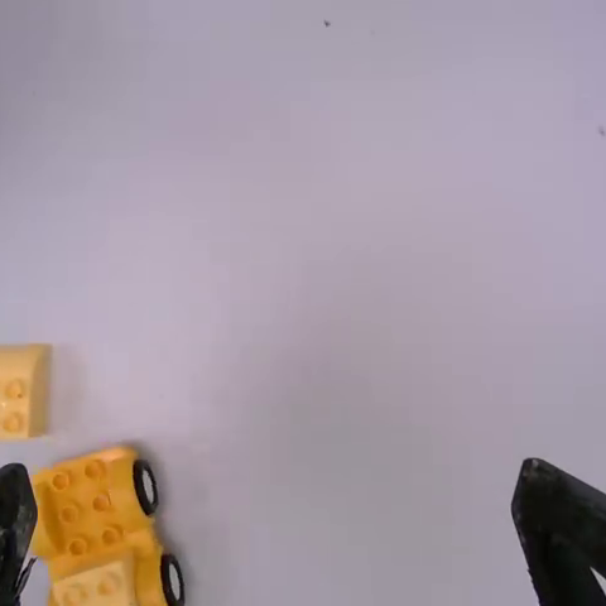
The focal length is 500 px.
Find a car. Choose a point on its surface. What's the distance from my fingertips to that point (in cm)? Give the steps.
Where the fingertips would meet: at (275, 490), depth ~ 9.5 cm
Car: at (95, 511), depth ~ 23.7 cm
Forward = object depth - fingertip depth = 23.7 - 9.5 = 14.2 cm
Right of the fingertips ~ -8.6 cm
Down from the fingertips ~ 6.3 cm
Distance = sqrt(forward**2 + right**2 + down**2) = sqrt(14.2**2 + (-8.6)**2 + 6.3**2) = 17.8 cm
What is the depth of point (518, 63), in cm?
29.1
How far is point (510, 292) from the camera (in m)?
0.27
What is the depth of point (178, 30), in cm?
29.2
